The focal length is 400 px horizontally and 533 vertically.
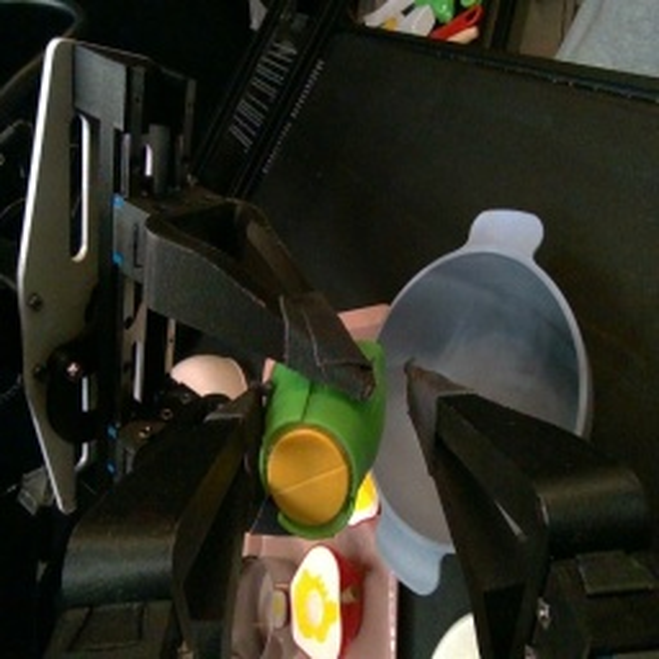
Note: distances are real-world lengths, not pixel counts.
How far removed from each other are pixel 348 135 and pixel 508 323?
25.0cm

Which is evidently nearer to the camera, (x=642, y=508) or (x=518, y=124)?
(x=642, y=508)

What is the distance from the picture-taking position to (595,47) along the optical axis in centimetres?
48.1

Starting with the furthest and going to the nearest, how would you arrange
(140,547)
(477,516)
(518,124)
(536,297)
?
(518,124) > (536,297) > (477,516) > (140,547)

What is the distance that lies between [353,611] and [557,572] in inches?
8.01

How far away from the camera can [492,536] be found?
0.108m

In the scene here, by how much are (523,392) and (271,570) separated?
0.190 meters

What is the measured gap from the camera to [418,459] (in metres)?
0.246

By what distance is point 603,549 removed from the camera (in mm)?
71

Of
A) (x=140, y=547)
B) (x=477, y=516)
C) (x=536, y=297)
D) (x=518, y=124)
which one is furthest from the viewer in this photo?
(x=518, y=124)

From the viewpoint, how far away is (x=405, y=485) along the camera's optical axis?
0.225 metres

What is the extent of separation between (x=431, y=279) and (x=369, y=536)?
0.133m

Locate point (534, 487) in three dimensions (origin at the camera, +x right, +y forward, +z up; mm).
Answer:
(40, 74, -22)

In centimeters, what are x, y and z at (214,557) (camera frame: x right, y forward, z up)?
(-2.9, 10.8, -4.6)

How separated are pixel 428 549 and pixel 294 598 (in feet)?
0.384

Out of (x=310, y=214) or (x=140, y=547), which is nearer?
(x=140, y=547)

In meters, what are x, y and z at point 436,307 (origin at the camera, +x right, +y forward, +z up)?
(0.071, 0.249, 0.012)

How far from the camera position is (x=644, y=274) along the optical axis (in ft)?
0.692

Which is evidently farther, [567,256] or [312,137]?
[312,137]

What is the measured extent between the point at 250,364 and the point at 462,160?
0.245 meters

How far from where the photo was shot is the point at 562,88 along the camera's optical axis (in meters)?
0.273

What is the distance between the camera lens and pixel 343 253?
1.218ft

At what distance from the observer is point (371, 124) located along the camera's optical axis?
1.302 ft
